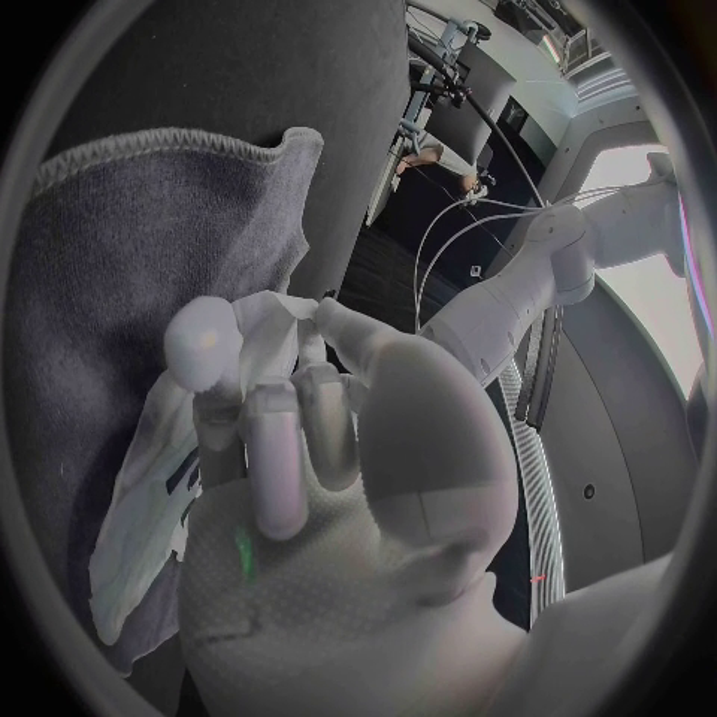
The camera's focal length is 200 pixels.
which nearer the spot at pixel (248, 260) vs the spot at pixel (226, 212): The spot at pixel (226, 212).
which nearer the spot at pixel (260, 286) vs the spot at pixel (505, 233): The spot at pixel (260, 286).
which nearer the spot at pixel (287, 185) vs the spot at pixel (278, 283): The spot at pixel (287, 185).
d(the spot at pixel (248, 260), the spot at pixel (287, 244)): 4.9 cm.
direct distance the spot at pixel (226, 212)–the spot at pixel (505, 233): 264.4 cm.
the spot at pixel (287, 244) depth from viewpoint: 15.5 cm.
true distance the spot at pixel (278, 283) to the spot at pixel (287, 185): 6.9 cm.
